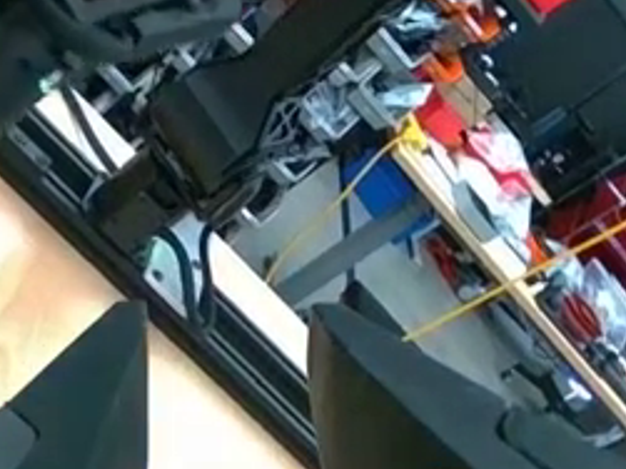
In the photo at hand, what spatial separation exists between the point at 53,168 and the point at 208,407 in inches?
7.78

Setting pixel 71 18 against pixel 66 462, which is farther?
pixel 71 18

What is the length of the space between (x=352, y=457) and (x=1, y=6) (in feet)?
0.496

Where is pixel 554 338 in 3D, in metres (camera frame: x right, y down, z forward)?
(0.642, 0.281, 2.403)

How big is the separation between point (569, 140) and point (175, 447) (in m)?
4.546

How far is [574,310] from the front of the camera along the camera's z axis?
2.567 m

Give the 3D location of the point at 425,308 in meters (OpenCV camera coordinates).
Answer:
(0.496, 0.340, 3.971)

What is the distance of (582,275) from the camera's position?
2.597 metres

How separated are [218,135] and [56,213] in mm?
128

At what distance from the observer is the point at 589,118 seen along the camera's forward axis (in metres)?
4.733

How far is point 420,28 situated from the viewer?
204.5cm

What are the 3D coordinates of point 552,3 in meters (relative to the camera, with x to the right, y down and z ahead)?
(0.565, -0.564, 2.078)

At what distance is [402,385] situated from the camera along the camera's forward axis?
8.2 cm

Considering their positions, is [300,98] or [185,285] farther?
[185,285]

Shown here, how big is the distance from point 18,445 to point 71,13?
0.157 m

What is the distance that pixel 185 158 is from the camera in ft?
1.660

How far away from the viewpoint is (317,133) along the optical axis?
7.141ft

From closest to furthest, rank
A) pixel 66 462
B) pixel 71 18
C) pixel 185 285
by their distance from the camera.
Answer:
pixel 66 462, pixel 71 18, pixel 185 285

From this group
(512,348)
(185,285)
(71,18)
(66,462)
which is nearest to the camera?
(66,462)

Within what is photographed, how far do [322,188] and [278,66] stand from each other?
2.903 meters

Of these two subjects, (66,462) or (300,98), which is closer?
(66,462)

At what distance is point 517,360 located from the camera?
4797 millimetres

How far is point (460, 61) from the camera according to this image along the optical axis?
2178 millimetres
